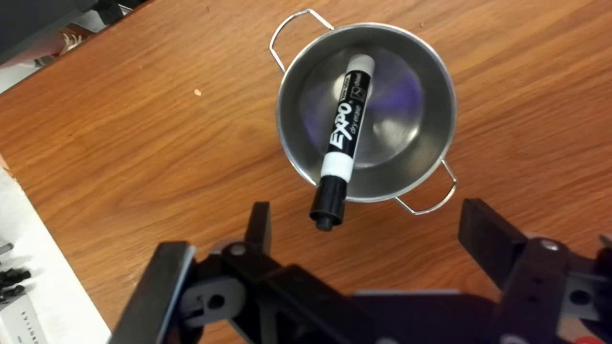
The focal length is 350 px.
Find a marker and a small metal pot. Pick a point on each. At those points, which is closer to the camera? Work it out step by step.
Marker: pixel (326, 210), depth ≈ 17.0 cm
Small metal pot: pixel (411, 110), depth ≈ 24.1 cm
Depths: 17.0 < 24.1
Closer: marker
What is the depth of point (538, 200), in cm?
26.0
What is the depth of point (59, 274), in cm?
130.4
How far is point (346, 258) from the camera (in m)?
0.293
